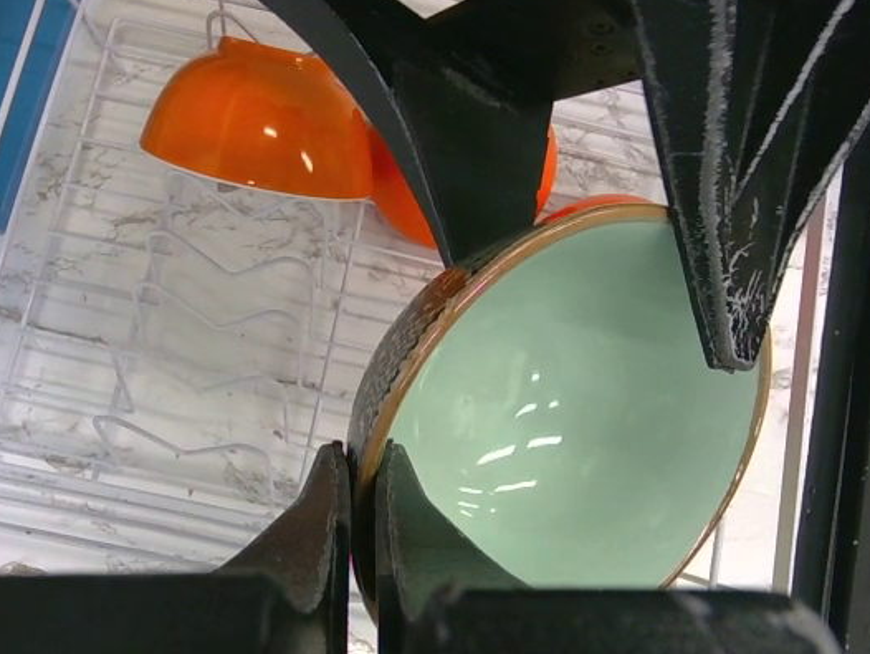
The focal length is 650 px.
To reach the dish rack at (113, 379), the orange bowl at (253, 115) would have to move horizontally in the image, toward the left.
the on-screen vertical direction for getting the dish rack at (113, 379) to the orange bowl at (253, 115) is up
